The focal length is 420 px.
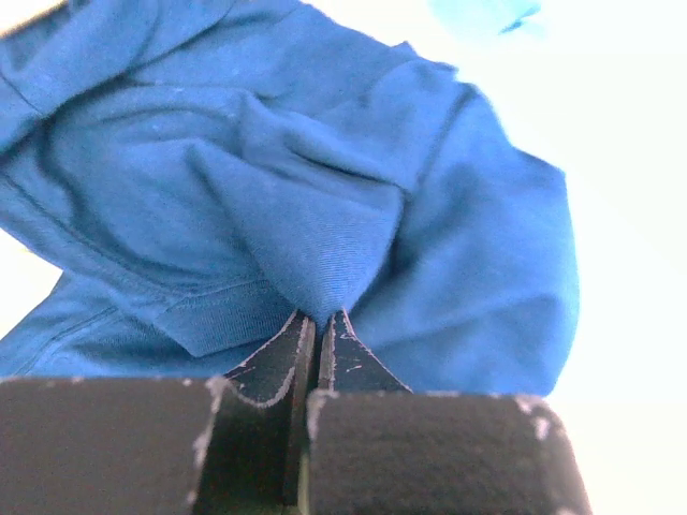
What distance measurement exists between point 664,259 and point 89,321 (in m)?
0.363

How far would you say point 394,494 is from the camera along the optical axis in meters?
0.029

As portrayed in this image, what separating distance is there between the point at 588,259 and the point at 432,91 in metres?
0.213

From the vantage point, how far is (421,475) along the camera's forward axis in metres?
0.030

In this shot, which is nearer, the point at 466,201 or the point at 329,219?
the point at 329,219

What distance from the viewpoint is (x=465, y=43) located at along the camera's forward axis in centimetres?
21.6

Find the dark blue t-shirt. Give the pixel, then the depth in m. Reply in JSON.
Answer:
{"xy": [322, 193], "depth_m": 0.173}

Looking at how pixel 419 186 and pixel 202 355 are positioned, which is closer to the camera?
pixel 202 355

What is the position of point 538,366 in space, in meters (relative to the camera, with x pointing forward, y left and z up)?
(0.177, -0.083, -0.045)

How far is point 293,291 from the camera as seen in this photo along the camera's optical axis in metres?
0.148

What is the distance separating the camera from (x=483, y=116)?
0.206 metres

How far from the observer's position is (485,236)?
0.590 feet

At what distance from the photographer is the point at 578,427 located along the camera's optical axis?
34.7 centimetres

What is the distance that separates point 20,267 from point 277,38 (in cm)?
16.1

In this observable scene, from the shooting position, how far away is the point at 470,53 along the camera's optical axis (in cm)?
21.8

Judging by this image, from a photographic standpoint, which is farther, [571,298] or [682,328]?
[682,328]

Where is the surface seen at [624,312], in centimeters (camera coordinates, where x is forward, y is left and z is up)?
(35.0, -23.8, -4.4)

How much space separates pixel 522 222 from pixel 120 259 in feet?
0.566
